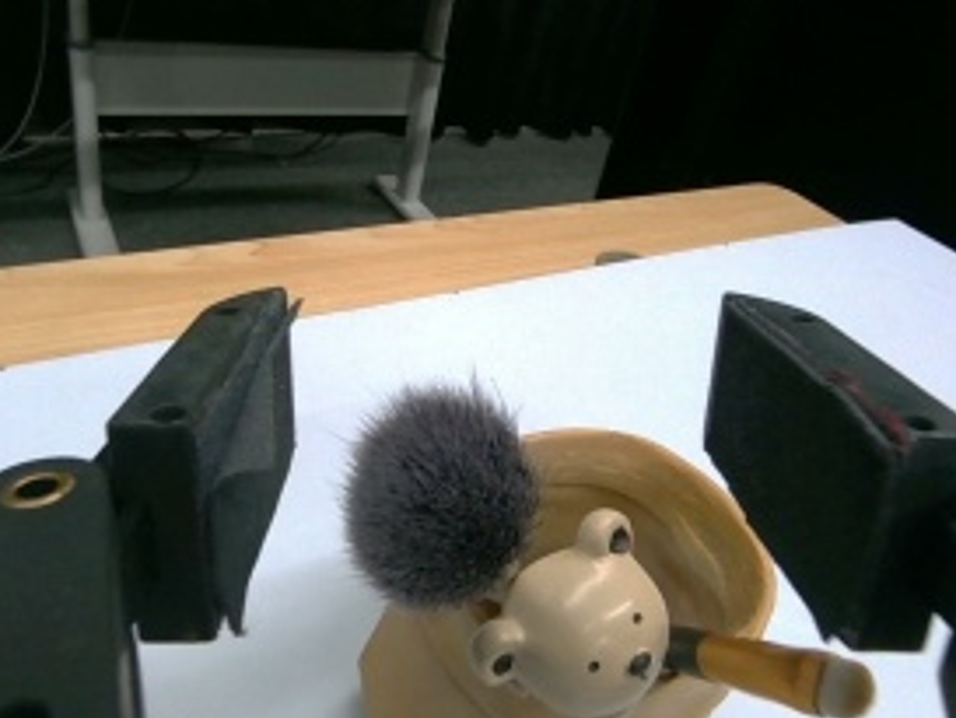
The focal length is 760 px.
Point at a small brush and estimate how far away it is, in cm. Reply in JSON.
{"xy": [439, 499], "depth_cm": 8.9}
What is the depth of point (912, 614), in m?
0.07
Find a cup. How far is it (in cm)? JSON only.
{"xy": [663, 523], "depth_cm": 19.4}
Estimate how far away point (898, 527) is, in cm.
7.0
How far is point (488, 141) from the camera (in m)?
2.45
